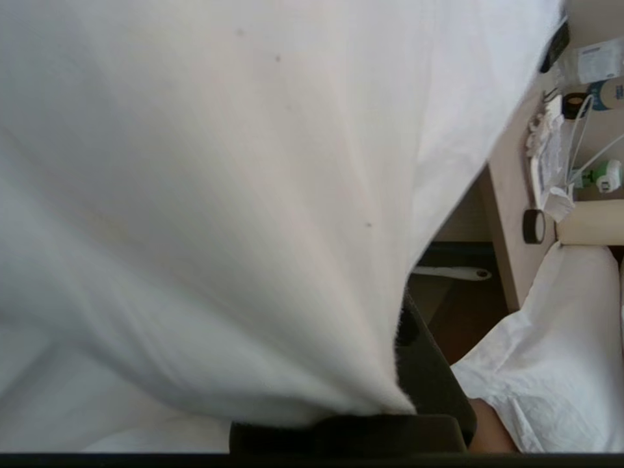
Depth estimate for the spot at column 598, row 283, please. ~29.4 inches.
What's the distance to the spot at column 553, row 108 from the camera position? ~29.2 inches.
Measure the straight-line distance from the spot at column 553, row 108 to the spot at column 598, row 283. ~12.5 inches.
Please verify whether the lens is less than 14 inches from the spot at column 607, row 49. No.
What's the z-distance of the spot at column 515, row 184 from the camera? ~25.6 inches.
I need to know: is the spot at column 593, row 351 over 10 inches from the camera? Yes.
